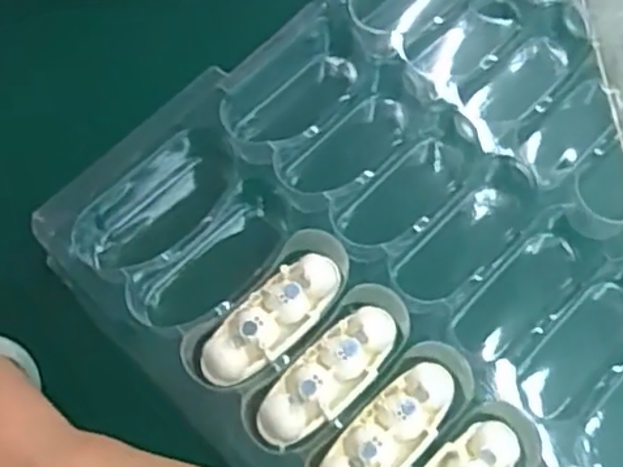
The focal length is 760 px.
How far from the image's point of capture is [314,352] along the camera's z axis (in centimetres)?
29.2

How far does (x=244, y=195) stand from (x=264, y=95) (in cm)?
4.6

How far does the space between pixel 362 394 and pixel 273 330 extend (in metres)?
0.042

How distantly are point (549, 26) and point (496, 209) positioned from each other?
9.2cm

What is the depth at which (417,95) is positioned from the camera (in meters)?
0.337

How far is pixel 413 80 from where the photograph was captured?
0.333 meters

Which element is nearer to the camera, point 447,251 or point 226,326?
point 226,326

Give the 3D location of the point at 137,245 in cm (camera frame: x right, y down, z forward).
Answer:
(-7.3, 0.5, 32.6)

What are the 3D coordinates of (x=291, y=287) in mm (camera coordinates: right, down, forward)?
(-7, 21, 293)

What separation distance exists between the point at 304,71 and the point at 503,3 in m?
0.100

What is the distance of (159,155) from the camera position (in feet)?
1.045

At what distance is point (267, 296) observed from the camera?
295 millimetres

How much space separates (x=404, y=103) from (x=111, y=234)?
139 mm

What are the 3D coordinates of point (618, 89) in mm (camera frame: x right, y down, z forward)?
(137, -64, 334)

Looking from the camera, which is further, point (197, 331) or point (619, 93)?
point (619, 93)

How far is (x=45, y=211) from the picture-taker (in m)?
0.298

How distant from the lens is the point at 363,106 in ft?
1.128

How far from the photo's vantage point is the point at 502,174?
1.067 feet

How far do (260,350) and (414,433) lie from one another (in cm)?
6.5

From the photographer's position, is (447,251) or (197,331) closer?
(197,331)

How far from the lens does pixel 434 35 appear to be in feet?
1.146
